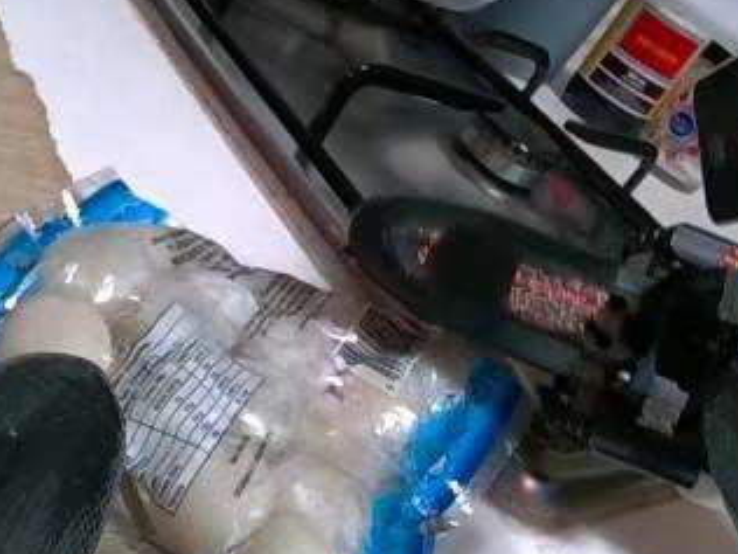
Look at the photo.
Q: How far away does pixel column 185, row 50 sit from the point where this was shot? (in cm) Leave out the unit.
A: 41
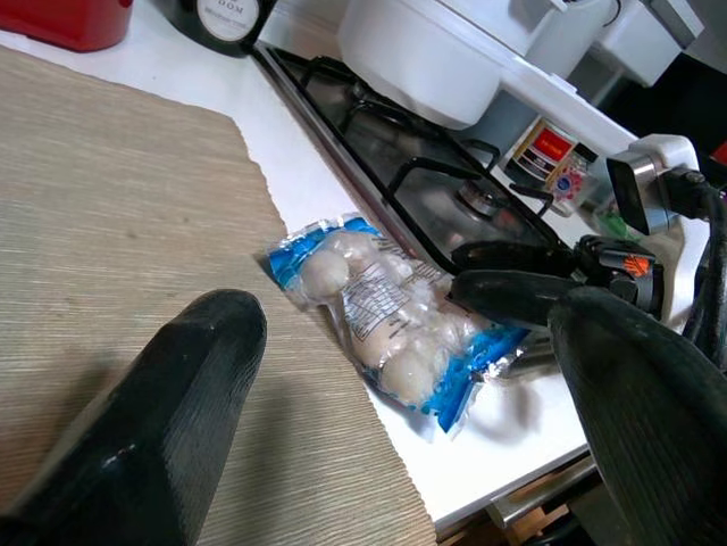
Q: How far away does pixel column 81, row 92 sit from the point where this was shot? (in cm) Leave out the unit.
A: 28
